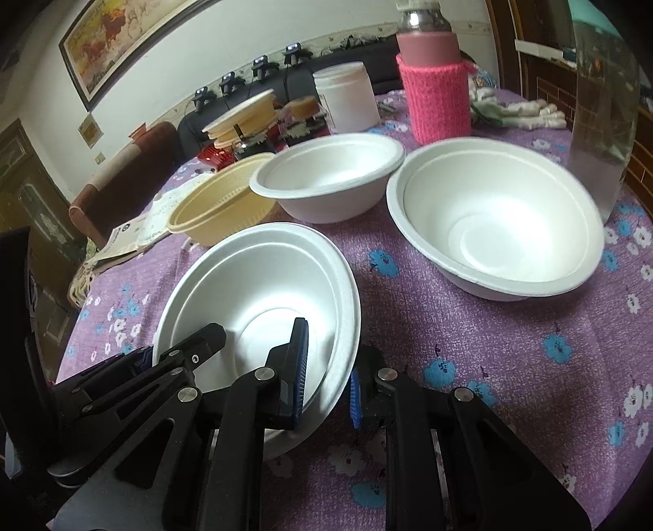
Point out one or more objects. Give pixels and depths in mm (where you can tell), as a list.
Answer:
- tan bowl (220,200)
- table (510,368): 106 mm
- pink-sleeved bottle (437,90): 195 mm

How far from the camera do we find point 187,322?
0.148 meters

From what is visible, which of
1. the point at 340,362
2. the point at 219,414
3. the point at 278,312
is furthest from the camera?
the point at 278,312

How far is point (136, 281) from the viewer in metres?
0.294

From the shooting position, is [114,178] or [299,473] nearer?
[299,473]

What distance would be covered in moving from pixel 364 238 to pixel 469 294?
0.095 m

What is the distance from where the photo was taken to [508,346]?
114mm

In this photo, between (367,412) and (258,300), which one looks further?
(258,300)

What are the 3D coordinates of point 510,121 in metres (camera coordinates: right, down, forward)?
(0.272, -0.209, 0.241)

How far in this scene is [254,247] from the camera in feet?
0.506

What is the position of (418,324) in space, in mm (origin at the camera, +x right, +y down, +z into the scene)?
(59, 36, 145)

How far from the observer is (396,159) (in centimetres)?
16.6

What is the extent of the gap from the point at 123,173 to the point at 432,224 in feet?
5.220

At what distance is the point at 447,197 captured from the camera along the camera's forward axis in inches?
7.19

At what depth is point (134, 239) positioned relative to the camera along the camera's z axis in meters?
0.382

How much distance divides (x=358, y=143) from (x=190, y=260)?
227 mm

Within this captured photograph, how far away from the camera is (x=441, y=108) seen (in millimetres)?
210

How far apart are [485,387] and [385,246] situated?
0.126 m
